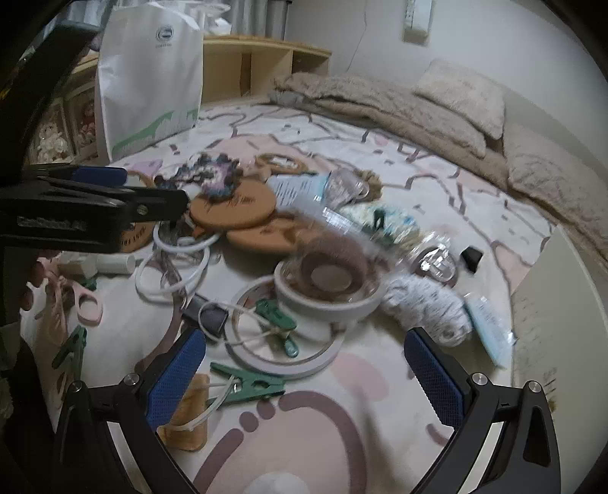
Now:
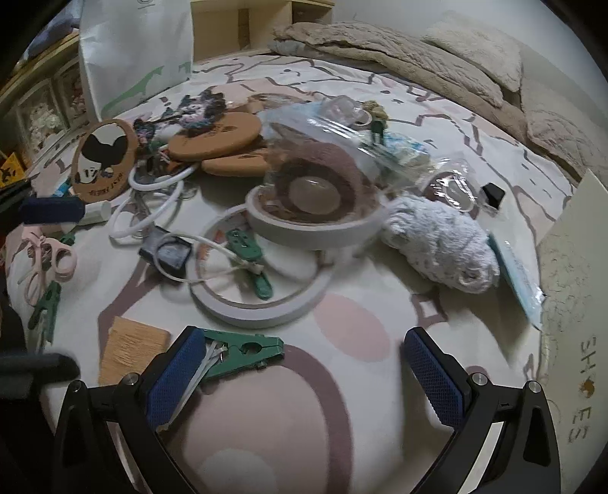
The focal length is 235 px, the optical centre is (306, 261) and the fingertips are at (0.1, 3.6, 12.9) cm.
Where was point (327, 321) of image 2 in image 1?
[341, 372]
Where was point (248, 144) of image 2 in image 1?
[266, 218]
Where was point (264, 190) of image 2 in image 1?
[287, 267]
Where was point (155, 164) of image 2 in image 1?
[178, 225]
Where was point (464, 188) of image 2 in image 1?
[446, 261]
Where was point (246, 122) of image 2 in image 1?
[263, 196]
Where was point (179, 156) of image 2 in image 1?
[204, 223]
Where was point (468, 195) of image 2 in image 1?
[449, 267]
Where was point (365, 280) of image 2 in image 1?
[368, 340]
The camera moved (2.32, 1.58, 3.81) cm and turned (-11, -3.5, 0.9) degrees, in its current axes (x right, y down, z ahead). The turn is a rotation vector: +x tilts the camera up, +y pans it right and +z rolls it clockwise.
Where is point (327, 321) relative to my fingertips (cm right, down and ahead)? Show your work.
In image 1: (341, 372)
Lens distortion: too large to triangulate
Depth by eye: about 12.0 cm
Right of the camera = (x - centre x) * depth / focal length = (327 - 306) * 12.0 / 235 = 1.1 cm
Down from the camera = (y - centre y) * depth / focal length = (321 - 261) * 12.0 / 235 = 3.1 cm
Offset = (right, down, depth) - fingertips = (1.1, 3.1, 12.0) - (0.1, 3.6, 12.9) = (1.0, -0.5, -0.9) cm
Between the fingers? yes
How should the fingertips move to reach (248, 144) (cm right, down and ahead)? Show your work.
In image 1: (266, 218)
Lens distortion: too large to triangulate
Depth by eye: about 18.4 cm
Right of the camera: about -5.1 cm
Down from the camera: about -10.2 cm
Offset = (right, down, depth) - fingertips = (-5.1, -10.2, 18.4) - (0.1, 3.6, 12.9) = (-5.2, -13.8, 5.5) cm
Between the fingers? no
